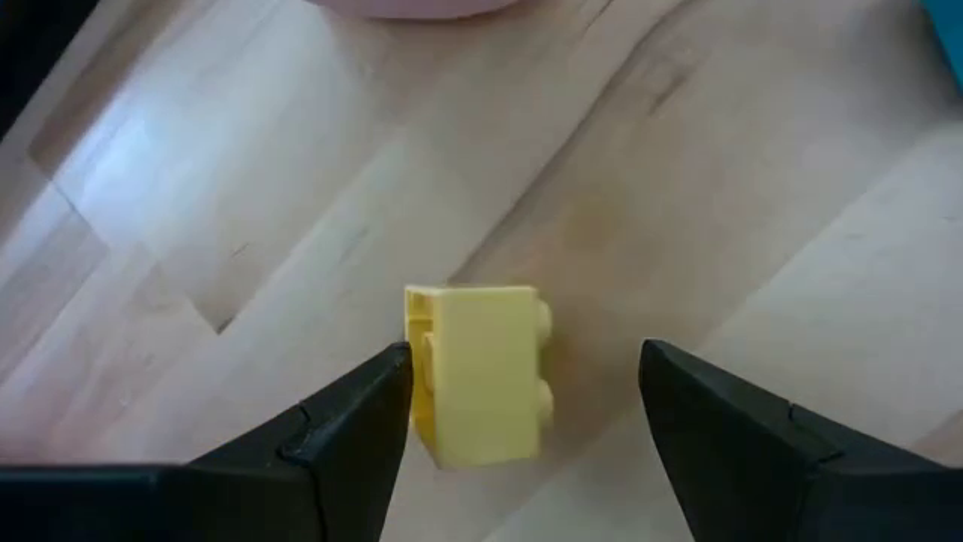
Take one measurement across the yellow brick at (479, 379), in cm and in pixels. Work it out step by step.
Physical size ≈ 3.5 cm
Opposite edges: (477, 288), (481, 466)
Size in the image = √((481 - 477)² + (466 - 288)²) = 178 px
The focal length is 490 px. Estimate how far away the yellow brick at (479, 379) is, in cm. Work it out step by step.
Distance = focal length · physical size / size in the image = 490 · 3.5 / 178 = 9.6 cm
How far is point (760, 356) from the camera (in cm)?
10.6
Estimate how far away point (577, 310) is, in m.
0.115
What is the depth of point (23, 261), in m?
0.150
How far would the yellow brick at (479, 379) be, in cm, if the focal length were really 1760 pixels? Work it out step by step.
Distance = focal length · physical size / size in the image = 1760 · 3.5 / 178 = 34.6 cm
